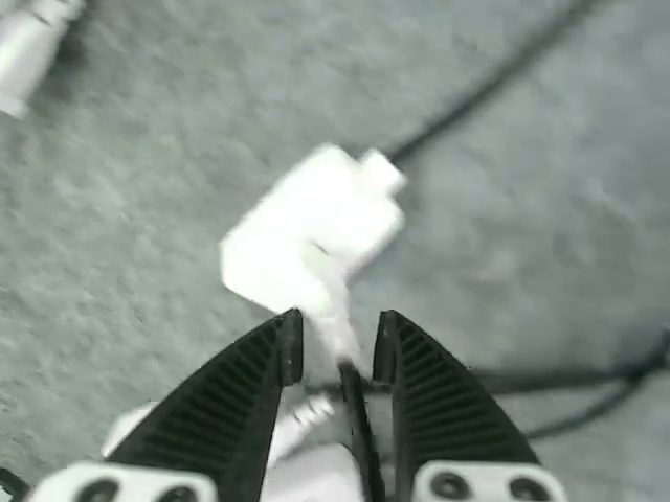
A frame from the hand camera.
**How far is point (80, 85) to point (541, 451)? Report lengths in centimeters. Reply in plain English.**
The 3D distance between point (80, 85) and point (541, 451) comes to 21.5cm.

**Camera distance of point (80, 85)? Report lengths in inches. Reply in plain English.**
The z-distance from the camera to point (80, 85) is 5.4in.

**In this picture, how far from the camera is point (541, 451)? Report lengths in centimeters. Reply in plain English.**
The distance from the camera to point (541, 451) is 19.9cm.

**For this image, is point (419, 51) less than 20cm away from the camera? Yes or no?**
yes

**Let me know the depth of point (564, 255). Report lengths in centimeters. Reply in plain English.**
From where the picture was taken, point (564, 255) is about 15.4cm away.

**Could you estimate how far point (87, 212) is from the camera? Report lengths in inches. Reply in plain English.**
The range from the camera to point (87, 212) is 6.1in.

